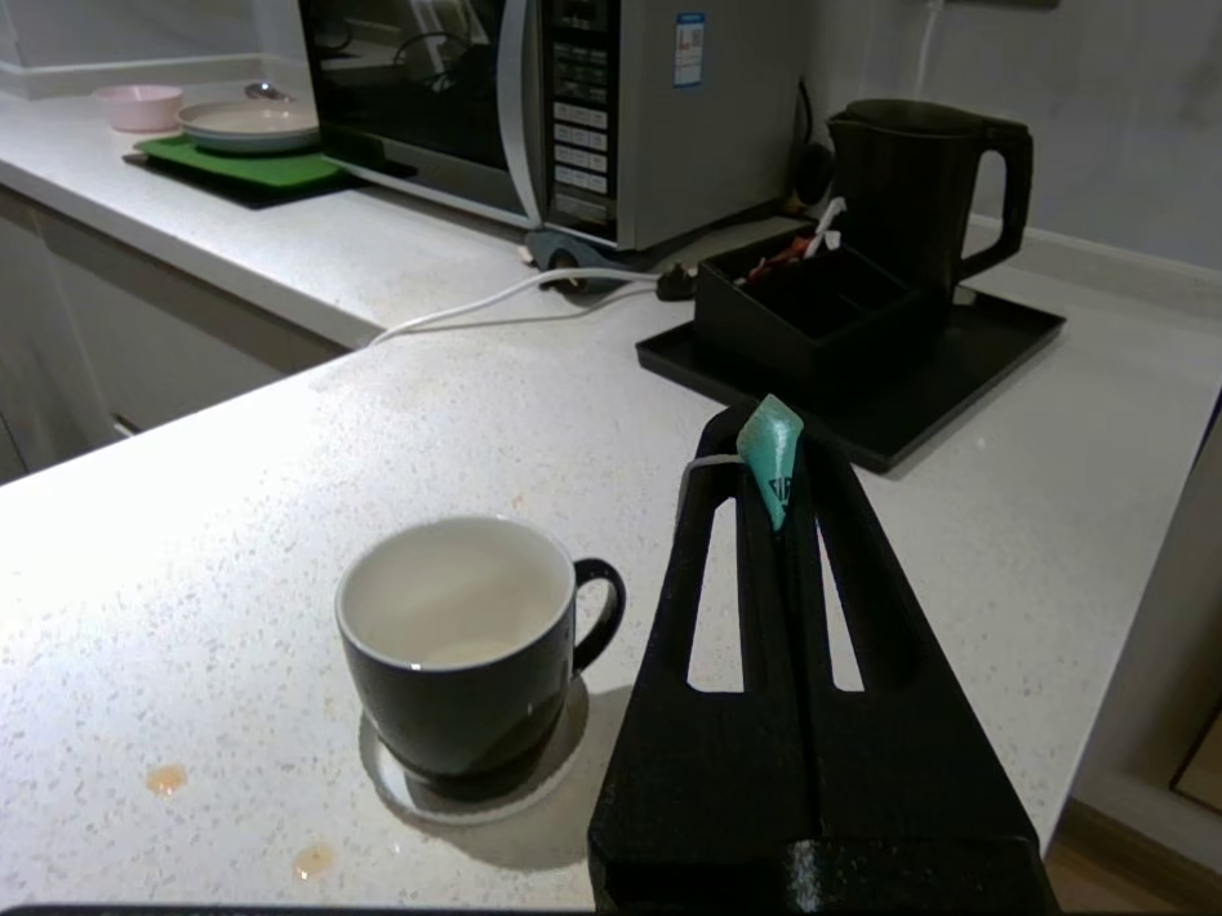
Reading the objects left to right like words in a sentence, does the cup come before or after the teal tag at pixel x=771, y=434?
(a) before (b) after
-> (a)
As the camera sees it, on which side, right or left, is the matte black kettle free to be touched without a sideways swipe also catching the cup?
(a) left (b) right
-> (b)
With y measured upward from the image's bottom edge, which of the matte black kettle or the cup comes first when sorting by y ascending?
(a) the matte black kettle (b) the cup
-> (b)
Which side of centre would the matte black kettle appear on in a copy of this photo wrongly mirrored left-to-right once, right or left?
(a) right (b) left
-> (b)
